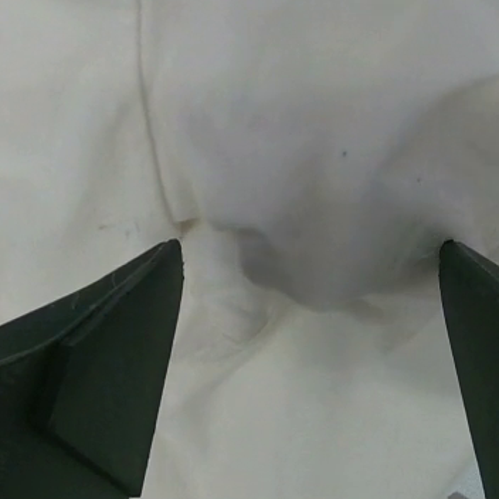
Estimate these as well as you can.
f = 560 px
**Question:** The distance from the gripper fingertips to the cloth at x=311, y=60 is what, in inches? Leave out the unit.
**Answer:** 2.1

